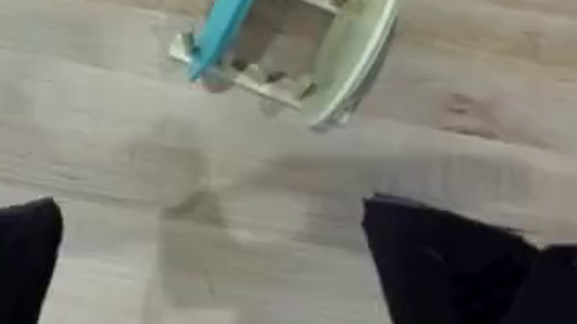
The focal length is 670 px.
As far as I can tell, the spot at [97, 103] is 17.5 inches from the camera.
In this image, the depth of the spot at [145, 132] is roughly 17.6 inches.
Between the spot at [337, 172] and the spot at [48, 11], the distance is 8.9 inches.
